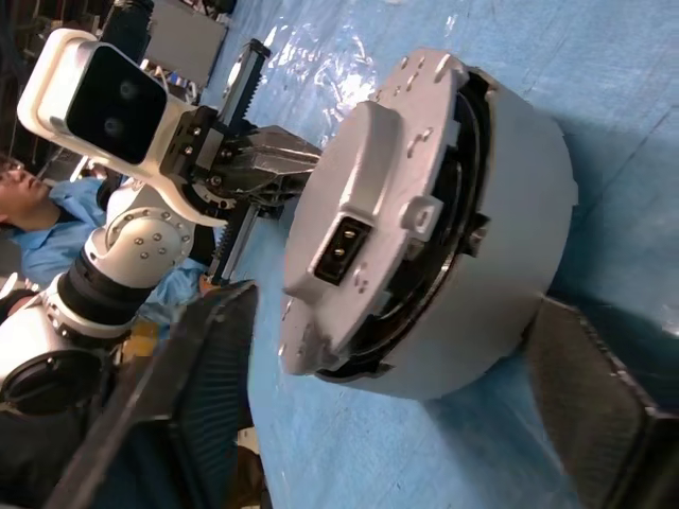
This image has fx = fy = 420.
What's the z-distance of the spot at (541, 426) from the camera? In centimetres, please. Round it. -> 9 centimetres.
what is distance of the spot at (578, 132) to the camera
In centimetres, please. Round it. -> 10 centimetres.
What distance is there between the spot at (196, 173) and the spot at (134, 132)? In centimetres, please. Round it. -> 3 centimetres.
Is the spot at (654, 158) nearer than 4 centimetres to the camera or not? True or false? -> False.
